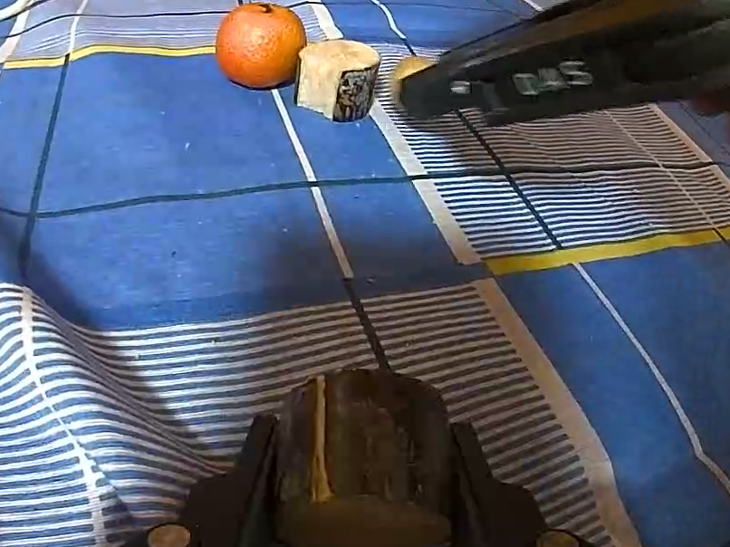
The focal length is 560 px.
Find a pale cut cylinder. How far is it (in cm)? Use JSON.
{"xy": [336, 81], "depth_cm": 20.0}
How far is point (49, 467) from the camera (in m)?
0.103
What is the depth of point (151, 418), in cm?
11.6
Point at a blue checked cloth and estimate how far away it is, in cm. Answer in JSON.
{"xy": [183, 220], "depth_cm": 16.3}
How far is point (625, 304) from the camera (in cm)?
16.7
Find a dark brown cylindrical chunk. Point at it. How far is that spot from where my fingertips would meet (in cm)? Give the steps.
Where the fingertips would meet: pixel (358, 434), depth ≈ 13.1 cm
Dark brown cylindrical chunk: pixel (365, 484), depth ≈ 8.6 cm
Ahead = object depth - fingertip depth = 8.6 - 13.1 = -4.5 cm
Right of the fingertips ≈ 0.1 cm
Down from the fingertips ≈ -0.4 cm
Total distance = √(ahead² + right² + down²) = √((-4.5)² + 0.1² + (-0.4)²) = 4.5 cm
